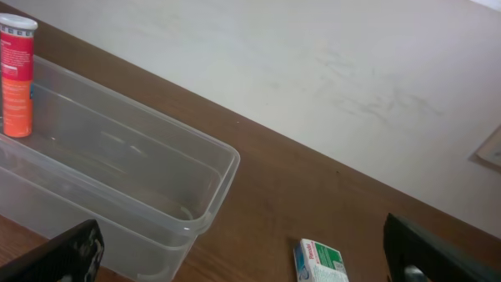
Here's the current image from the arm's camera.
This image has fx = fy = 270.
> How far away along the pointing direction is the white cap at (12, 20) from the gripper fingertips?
8.7 in.
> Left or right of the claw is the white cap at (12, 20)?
Left.
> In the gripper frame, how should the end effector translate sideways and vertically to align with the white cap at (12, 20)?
8.7 in left; 2.5 in up.
